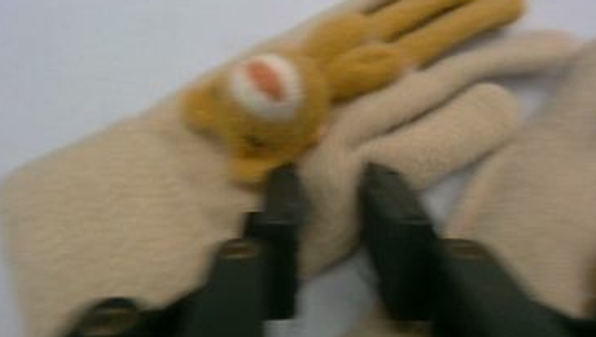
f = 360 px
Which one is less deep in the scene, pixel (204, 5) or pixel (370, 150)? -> Pixel (370, 150)
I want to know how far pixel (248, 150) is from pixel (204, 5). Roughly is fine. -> 12 cm
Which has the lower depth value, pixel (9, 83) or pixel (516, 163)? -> Pixel (516, 163)
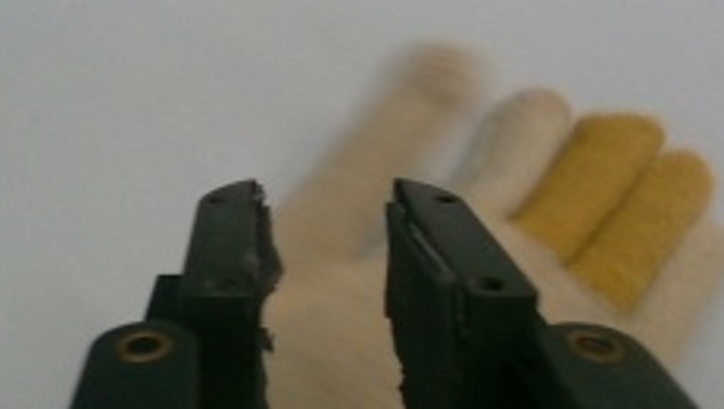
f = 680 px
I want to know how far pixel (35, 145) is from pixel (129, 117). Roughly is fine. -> 3 cm
